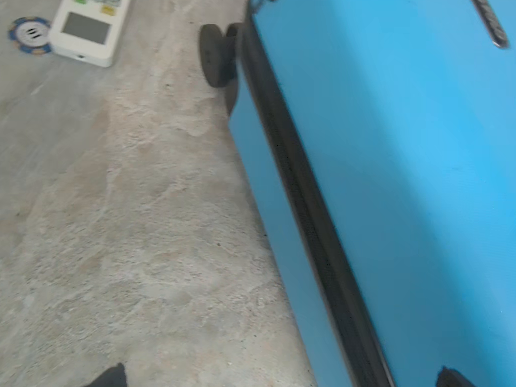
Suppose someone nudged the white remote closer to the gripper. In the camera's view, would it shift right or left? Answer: Right.
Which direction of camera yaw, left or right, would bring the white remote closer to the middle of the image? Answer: Left.
